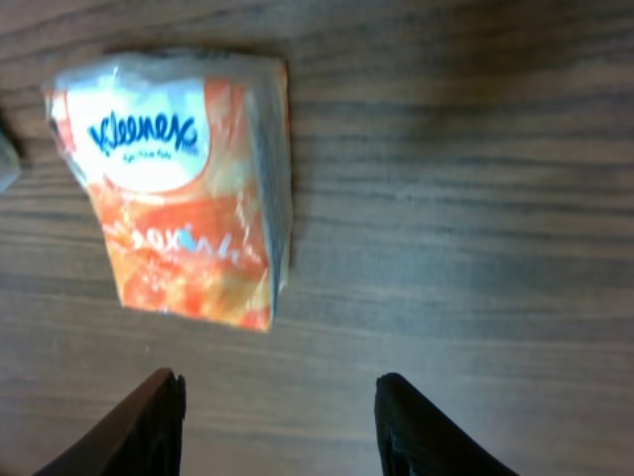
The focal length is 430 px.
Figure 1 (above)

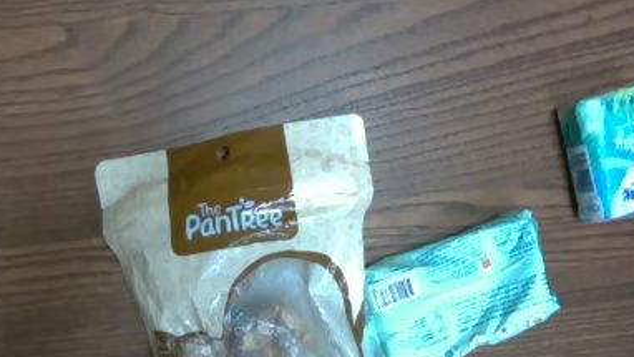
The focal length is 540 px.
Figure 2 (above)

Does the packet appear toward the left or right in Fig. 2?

right

